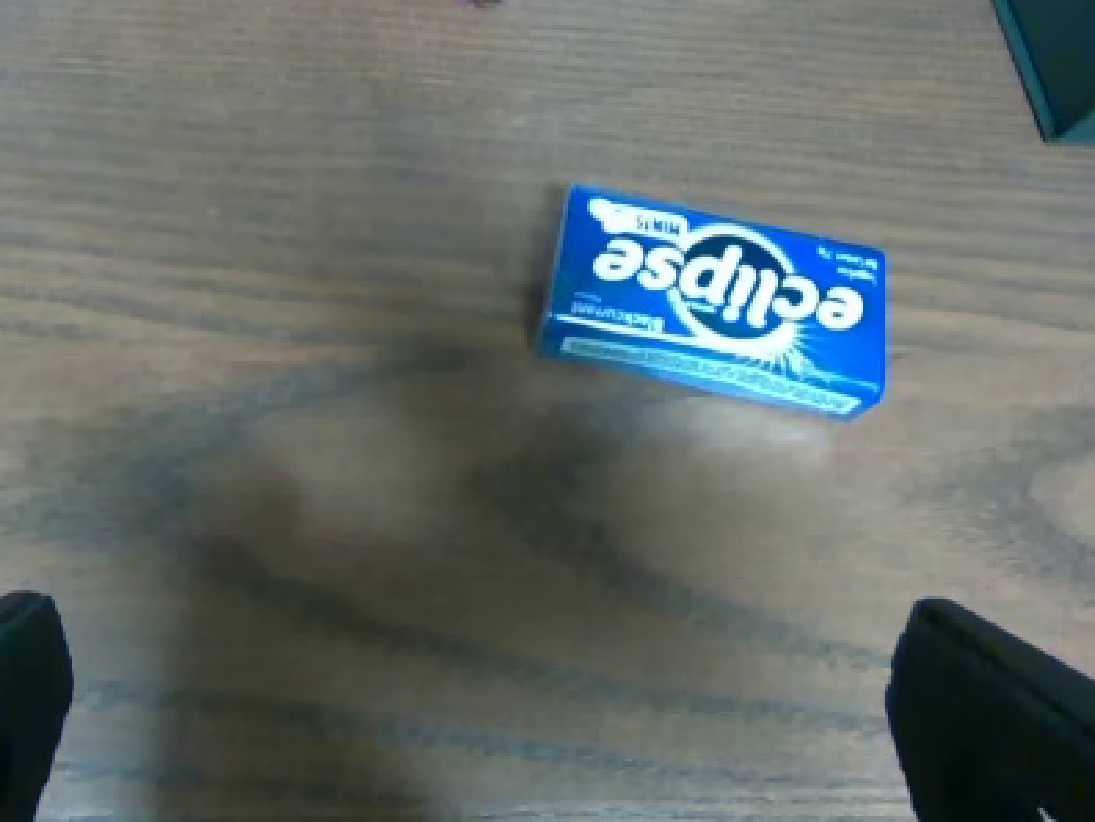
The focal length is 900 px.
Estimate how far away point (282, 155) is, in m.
0.231
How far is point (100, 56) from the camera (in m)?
0.239
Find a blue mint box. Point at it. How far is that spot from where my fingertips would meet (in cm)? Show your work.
Where the fingertips would meet: pixel (464, 644), depth ≈ 9.5 cm
Blue mint box: pixel (726, 307), depth ≈ 19.8 cm
Forward = object depth - fingertip depth = 19.8 - 9.5 = 10.3 cm
Right of the fingertips ≈ 5.7 cm
Down from the fingertips ≈ -3.8 cm
Total distance = √(forward² + right² + down²) = √(10.3² + 5.7² + (-3.8)²) = 12.4 cm
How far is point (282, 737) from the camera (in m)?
0.178
